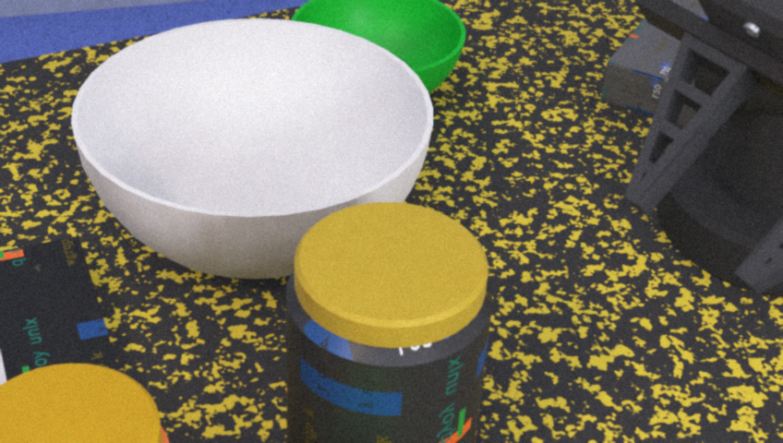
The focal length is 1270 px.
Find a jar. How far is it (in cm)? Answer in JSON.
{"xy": [386, 329], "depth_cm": 50.2}
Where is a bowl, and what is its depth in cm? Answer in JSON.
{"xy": [247, 137], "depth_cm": 77.2}
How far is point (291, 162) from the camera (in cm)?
76.9
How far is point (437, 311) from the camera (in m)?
0.51
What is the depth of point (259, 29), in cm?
75.9
